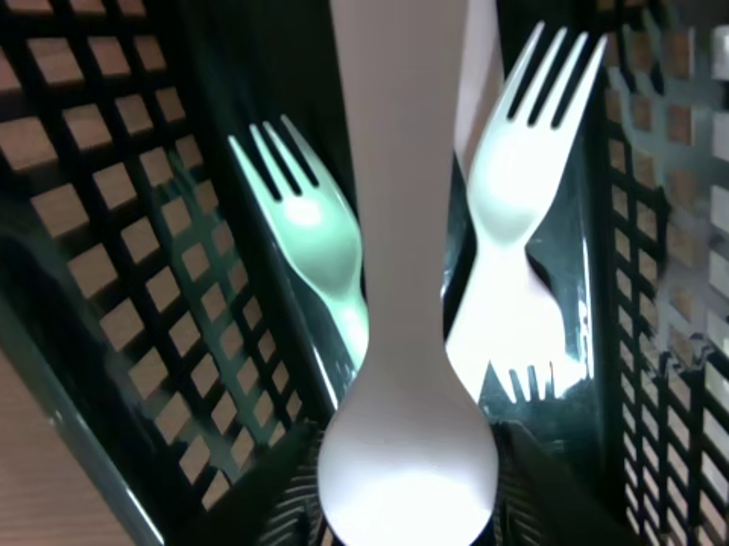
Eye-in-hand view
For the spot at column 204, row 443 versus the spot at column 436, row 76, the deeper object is the spot at column 204, row 443.
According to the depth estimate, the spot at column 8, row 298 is 3.1 inches from the camera.
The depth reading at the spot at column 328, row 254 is 6.0 inches.
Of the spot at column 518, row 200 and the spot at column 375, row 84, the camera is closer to the spot at column 375, row 84.
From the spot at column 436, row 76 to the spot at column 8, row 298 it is 2.9 inches.
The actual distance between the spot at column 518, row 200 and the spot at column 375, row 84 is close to 3.2 inches.
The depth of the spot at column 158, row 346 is 4.1 inches.
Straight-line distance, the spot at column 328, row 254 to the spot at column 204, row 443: 2.5 inches.
